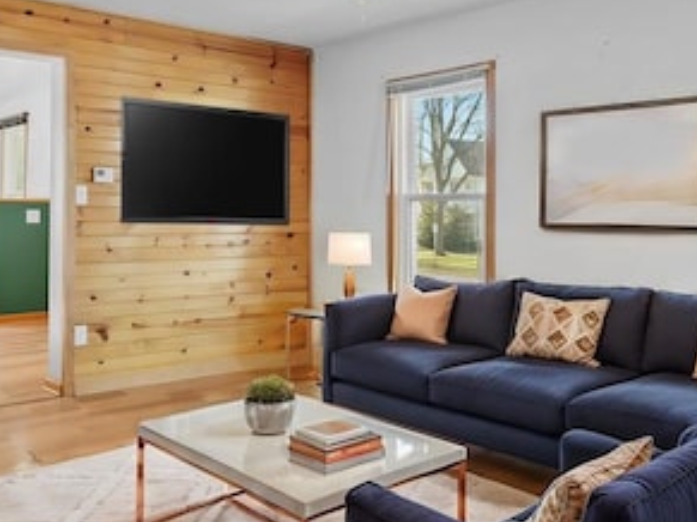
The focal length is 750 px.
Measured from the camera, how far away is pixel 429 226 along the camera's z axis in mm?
5249

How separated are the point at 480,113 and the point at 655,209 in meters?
1.33

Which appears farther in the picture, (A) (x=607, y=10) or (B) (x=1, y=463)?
(A) (x=607, y=10)

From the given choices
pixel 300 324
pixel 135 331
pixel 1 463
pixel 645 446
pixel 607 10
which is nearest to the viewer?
pixel 645 446

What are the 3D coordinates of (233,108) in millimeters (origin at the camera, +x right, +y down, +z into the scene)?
(-849, -1117, 5400)

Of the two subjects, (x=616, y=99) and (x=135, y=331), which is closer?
(x=616, y=99)

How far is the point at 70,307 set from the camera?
4.68 m

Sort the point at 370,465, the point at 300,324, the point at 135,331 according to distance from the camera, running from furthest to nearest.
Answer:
the point at 300,324
the point at 135,331
the point at 370,465

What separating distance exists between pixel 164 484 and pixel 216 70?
311cm

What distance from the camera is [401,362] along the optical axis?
12.7ft

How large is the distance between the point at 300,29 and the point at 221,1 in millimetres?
863

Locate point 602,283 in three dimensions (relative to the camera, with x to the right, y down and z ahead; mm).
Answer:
(1363, 112, 4252)

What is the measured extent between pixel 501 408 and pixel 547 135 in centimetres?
176

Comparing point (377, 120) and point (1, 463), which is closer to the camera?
point (1, 463)

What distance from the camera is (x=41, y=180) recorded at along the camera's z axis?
26.5 feet

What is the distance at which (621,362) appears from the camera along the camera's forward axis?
3.71 meters

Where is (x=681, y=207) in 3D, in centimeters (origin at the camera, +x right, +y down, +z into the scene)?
(165, -28, 391)

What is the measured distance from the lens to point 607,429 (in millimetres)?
3087

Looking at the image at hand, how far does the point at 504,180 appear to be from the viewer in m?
4.66

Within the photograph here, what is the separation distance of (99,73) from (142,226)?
105cm

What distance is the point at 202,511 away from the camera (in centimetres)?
300

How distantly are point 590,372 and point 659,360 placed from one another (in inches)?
12.5

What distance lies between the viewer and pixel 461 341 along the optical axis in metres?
4.26
